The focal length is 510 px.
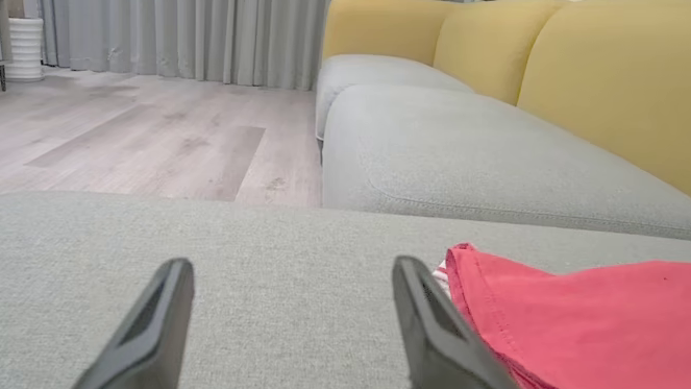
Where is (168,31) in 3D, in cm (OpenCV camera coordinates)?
(-125.4, -115.4, 356.9)

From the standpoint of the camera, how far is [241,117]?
2634 mm

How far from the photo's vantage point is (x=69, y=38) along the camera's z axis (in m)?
3.524

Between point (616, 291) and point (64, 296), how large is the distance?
1.093 feet

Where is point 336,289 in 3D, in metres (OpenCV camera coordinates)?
(-0.007, 0.064, 0.339)

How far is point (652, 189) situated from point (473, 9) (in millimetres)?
1734

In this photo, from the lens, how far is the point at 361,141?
0.980 meters

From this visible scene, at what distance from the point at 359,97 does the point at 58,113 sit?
163.9 centimetres

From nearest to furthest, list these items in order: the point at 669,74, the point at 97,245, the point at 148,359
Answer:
the point at 148,359 → the point at 97,245 → the point at 669,74

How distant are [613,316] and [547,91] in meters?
1.363

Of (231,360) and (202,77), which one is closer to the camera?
(231,360)

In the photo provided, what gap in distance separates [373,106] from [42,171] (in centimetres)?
108.3

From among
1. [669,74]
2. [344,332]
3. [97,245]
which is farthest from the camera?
[669,74]

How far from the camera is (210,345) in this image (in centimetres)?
26.9

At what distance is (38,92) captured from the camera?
2672 millimetres

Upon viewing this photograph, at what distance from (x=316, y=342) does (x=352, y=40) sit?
2698 millimetres

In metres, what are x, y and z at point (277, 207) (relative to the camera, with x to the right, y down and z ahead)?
(-0.068, 0.013, 0.508)

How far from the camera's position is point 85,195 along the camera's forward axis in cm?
48.7

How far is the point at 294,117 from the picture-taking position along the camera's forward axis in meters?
2.782

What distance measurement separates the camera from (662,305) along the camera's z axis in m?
0.299

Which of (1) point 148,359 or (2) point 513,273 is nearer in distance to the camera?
(1) point 148,359

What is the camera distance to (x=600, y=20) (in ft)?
4.414

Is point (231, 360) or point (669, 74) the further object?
point (669, 74)
